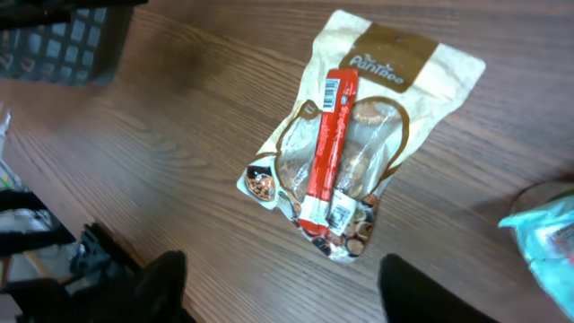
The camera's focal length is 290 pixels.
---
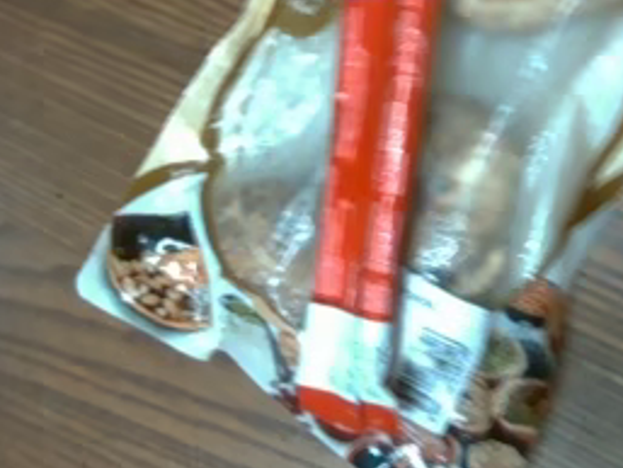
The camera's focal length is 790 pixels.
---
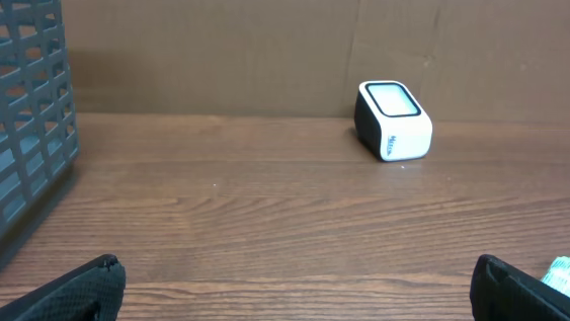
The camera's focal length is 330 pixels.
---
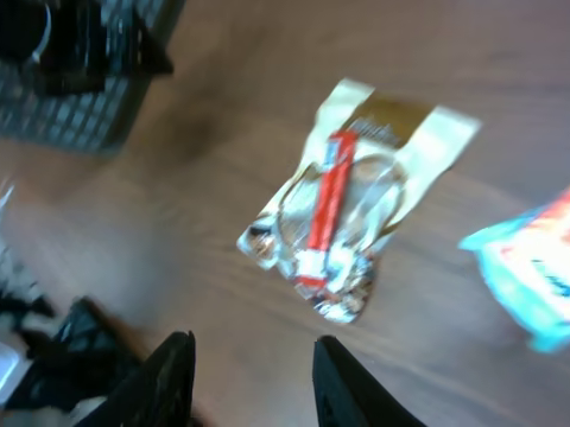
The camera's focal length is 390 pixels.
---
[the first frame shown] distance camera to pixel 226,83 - 38.0 centimeters
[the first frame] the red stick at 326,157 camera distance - 27.6 centimeters
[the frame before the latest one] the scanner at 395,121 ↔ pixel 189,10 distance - 37.7 centimeters
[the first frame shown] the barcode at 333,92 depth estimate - 27.8 centimeters
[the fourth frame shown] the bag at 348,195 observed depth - 38.7 centimeters
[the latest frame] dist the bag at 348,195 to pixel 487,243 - 15.3 centimeters
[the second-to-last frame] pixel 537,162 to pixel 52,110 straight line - 66.7 centimeters
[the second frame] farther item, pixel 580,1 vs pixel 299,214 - pixel 299,214
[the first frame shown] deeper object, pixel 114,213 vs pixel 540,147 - pixel 114,213
